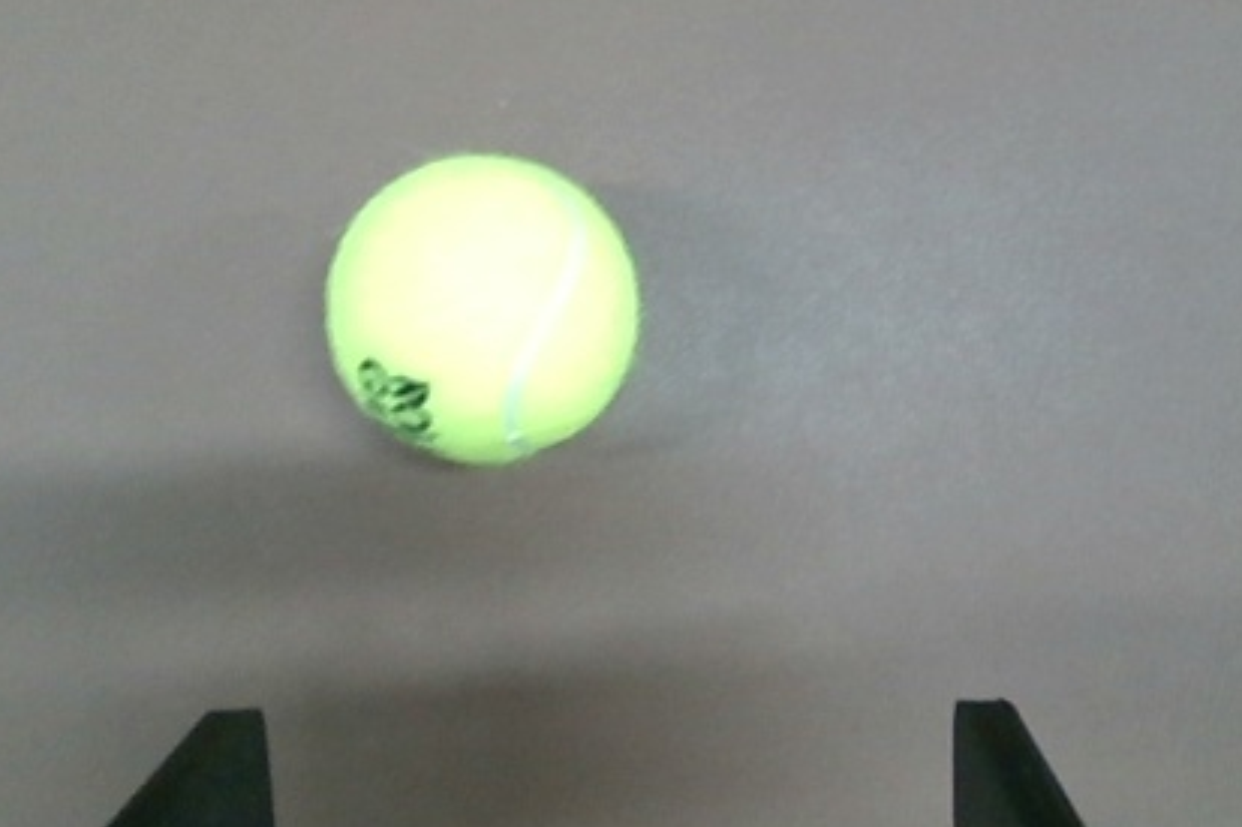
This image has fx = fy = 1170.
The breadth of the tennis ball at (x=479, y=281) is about six centimetres.
